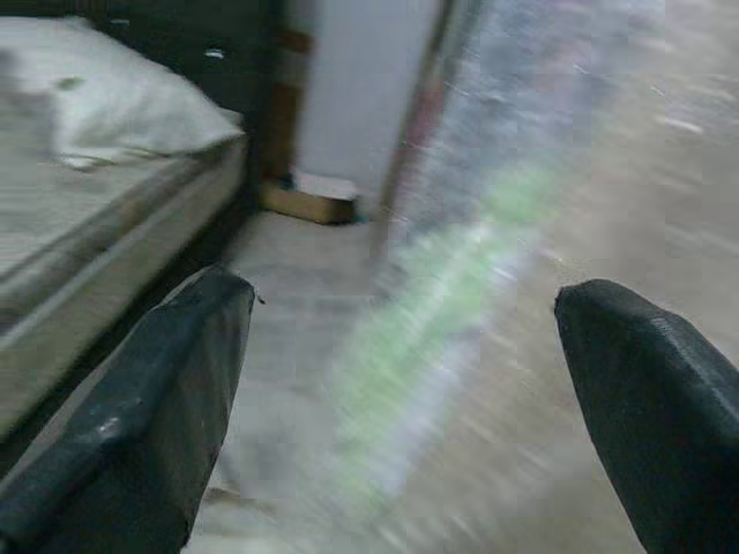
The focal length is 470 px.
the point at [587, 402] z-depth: 9.1 cm
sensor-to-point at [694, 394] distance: 6.2 cm
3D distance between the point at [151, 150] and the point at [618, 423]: 105.4 cm
